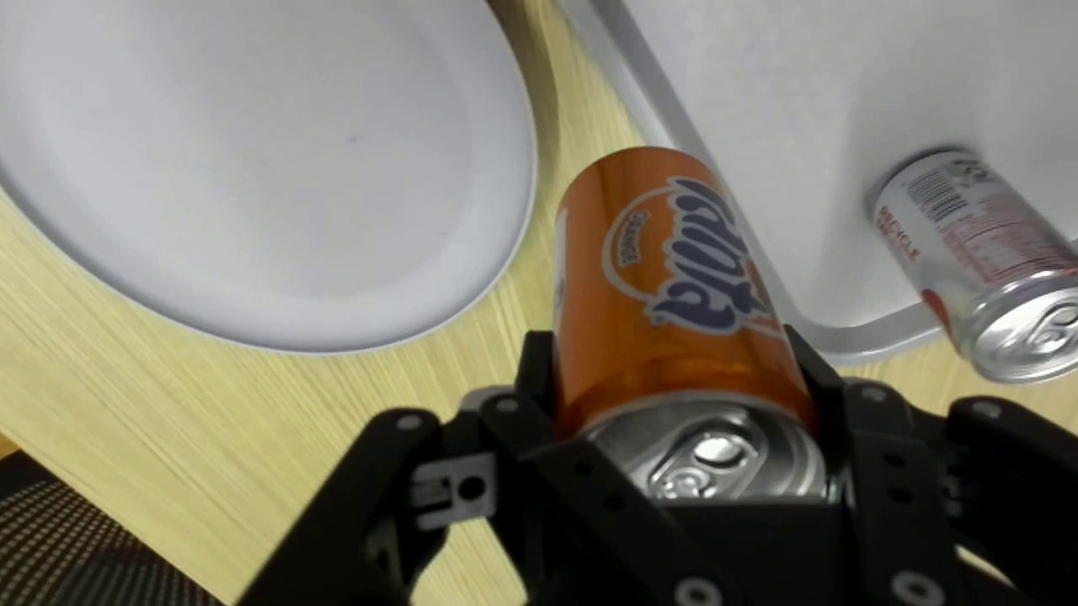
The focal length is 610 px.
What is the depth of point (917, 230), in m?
0.28
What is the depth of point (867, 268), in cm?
35.1
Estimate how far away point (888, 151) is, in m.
0.30
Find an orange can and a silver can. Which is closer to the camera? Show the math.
Orange can: at (668, 326), depth ≈ 12.8 cm
Silver can: at (989, 263), depth ≈ 24.4 cm
Comparison: 12.8 < 24.4
Closer: orange can
